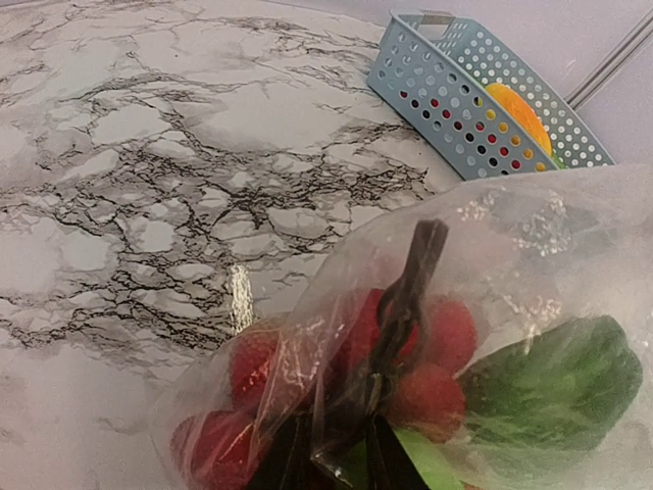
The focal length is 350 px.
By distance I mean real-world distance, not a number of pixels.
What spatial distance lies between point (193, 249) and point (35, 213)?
0.110 metres

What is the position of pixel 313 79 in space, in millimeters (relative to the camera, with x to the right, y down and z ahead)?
(-18, -164, 300)

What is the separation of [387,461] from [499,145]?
0.871 ft

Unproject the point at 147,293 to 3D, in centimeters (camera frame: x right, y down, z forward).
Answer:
(-10.0, 2.2, 16.8)

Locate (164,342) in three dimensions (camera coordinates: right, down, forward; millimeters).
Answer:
(-87, 47, 161)

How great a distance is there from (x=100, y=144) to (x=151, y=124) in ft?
0.134

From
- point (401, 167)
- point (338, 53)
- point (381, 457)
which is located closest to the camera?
point (381, 457)

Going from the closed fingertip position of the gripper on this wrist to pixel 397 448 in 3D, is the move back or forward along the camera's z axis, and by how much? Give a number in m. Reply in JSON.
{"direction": "back", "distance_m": 0.021}

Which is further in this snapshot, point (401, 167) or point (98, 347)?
point (401, 167)

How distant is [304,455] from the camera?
8.4cm

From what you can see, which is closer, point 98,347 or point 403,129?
point 98,347

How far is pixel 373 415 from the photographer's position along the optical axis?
8.9 centimetres

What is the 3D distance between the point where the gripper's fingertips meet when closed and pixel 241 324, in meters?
0.102

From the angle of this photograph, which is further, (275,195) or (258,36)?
(258,36)

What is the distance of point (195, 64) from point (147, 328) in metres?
0.228

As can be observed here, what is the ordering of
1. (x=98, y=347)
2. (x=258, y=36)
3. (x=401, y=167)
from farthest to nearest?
(x=258, y=36)
(x=401, y=167)
(x=98, y=347)

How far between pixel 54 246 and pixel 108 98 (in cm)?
13.0

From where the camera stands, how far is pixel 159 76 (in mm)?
239

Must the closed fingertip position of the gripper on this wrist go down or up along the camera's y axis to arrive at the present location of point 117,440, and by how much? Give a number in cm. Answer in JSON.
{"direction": "down", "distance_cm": 3.9}

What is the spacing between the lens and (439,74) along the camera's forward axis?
25.8 centimetres

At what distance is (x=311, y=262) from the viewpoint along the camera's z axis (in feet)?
0.696

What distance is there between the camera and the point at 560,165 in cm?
37.2

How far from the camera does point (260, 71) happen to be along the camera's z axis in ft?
0.919

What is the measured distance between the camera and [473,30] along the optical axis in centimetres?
36.8

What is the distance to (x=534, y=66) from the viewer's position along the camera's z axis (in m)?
0.558

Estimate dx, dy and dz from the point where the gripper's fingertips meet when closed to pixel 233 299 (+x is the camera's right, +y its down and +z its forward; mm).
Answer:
(-56, -27, 92)

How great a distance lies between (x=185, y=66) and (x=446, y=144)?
246 mm
